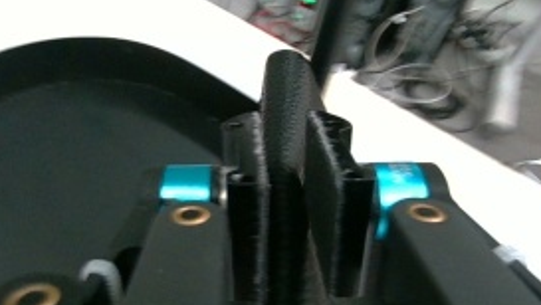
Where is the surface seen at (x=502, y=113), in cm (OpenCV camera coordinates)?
(72.0, -11.8, 137.9)

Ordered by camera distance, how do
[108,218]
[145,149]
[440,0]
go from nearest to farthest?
[108,218] → [145,149] → [440,0]

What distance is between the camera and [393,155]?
11.16 inches

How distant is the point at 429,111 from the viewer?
1430mm

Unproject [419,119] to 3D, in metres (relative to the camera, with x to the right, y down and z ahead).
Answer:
(0.106, -0.023, 0.316)

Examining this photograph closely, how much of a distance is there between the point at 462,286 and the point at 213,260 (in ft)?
0.117

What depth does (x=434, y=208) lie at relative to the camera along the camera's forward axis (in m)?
0.079

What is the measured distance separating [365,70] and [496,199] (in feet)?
4.244

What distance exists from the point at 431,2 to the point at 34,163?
4.769ft

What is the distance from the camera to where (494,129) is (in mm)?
1368

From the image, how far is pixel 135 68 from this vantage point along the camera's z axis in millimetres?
250

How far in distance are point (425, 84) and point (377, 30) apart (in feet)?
0.850

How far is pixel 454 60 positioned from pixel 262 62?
1574 millimetres

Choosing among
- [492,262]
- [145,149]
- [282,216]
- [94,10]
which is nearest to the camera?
[492,262]

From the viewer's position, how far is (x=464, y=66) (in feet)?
5.467

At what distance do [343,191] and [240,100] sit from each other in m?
0.147

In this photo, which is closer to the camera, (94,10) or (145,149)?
(145,149)

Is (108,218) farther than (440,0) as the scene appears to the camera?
No

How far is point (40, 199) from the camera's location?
0.637 ft

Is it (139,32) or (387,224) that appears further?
(139,32)

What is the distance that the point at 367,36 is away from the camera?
143.8 centimetres

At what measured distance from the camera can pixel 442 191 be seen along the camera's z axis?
87 millimetres

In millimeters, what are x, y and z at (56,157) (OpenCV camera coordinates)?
(-108, 3, 211)
